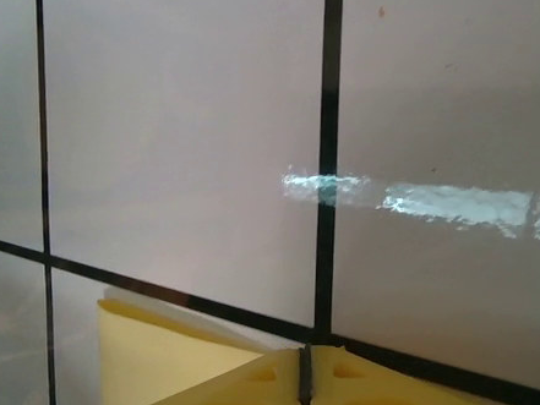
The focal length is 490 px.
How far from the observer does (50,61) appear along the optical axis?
143 millimetres

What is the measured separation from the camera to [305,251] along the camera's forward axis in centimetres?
9.6

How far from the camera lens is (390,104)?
83 millimetres

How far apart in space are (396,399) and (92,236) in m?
0.099

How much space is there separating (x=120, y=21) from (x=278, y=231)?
0.069 metres

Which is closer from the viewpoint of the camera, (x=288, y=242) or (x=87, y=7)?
(x=288, y=242)

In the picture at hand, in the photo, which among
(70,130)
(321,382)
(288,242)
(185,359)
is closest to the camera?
(321,382)

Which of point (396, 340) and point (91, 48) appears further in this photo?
point (91, 48)

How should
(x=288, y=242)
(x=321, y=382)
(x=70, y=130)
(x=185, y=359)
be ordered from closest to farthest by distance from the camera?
(x=321, y=382) → (x=288, y=242) → (x=185, y=359) → (x=70, y=130)

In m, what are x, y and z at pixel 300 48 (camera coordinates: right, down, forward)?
(0.006, -0.030, 0.092)

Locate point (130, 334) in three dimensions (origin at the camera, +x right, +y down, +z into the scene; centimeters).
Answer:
(-3.7, 3.5, 13.1)

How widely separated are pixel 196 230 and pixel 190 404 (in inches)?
1.92

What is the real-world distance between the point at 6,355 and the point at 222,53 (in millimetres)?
141

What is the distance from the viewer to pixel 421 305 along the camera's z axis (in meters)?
0.083

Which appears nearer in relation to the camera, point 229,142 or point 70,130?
point 229,142

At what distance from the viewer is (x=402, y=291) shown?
85 millimetres

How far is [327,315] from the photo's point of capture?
94 mm

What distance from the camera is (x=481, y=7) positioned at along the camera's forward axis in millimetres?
72

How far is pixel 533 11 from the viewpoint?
2.68 inches

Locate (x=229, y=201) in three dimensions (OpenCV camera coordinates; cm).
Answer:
(-0.9, 0.0, 10.7)

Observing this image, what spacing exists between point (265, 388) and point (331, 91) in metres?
0.053

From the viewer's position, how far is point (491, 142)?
0.240 feet

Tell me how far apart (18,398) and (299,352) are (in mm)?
132
